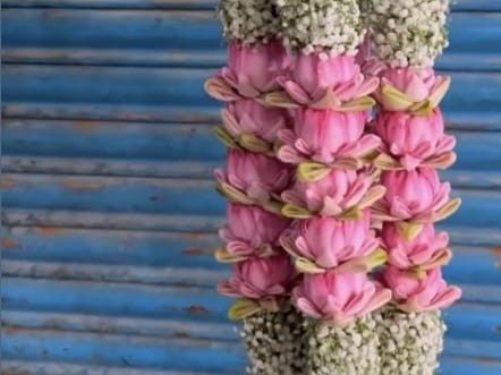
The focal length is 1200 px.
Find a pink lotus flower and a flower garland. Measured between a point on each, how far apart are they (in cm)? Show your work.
Pink lotus flower: pixel (324, 82), depth ≈ 95.2 cm
Flower garland: pixel (331, 47), depth ≈ 95.6 cm
Difference in the image plane ≈ 2.9 cm
Depth difference = 95.6 − 95.2 = 0.4 cm
Straight-line distance = √(difference in the image plane² + depth difference²) = √(2.9² + 0.4²) = 2.9 cm
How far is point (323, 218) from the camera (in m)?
0.969
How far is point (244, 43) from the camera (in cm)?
100.6
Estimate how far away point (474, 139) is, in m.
1.471
